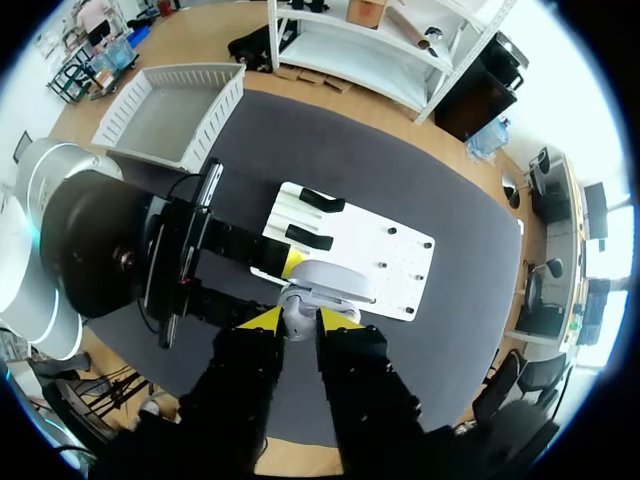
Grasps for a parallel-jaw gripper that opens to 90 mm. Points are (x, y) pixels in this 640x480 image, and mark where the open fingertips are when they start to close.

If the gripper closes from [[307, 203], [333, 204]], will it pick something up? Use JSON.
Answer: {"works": false, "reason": "too_narrow"}

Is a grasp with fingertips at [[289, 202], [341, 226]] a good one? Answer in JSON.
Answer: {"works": false, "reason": "slips"}

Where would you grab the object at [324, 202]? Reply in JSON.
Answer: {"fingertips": [[316, 216], [324, 192]]}

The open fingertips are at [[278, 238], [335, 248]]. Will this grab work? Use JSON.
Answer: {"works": true}

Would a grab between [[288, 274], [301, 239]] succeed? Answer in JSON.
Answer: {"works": false, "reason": "finger_hits_object"}

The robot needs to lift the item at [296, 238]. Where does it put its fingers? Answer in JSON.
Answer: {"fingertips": [[303, 253], [312, 227]]}

